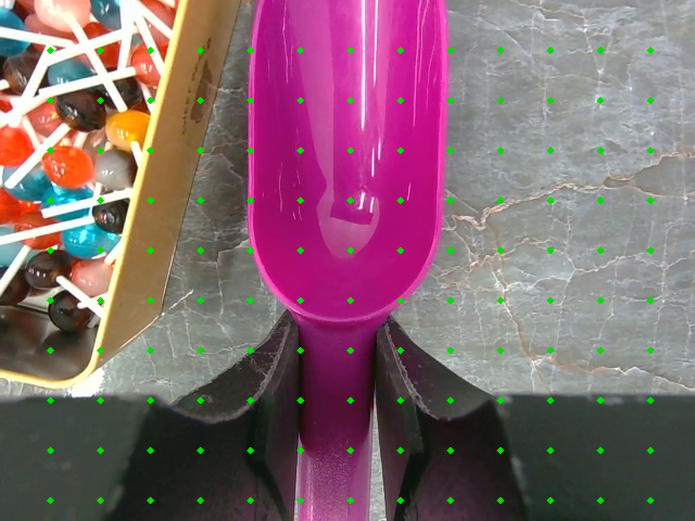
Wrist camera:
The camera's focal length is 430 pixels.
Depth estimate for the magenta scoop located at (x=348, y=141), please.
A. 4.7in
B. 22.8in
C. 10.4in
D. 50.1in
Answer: A
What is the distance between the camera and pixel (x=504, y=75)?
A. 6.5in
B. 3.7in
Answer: A
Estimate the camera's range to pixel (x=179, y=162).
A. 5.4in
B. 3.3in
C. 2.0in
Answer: A
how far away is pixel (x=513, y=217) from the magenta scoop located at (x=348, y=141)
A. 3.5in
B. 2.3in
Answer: A
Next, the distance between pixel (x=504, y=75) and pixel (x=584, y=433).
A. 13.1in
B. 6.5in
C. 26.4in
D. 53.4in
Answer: B
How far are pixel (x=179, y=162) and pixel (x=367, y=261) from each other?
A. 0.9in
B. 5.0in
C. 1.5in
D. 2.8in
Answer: D
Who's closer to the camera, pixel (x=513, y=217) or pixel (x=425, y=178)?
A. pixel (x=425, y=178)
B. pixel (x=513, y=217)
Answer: A
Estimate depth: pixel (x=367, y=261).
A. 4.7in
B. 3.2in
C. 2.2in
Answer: A
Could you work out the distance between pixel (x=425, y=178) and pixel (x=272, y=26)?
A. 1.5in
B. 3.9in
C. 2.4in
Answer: C
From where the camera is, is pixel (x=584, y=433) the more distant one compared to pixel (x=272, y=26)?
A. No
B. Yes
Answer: A
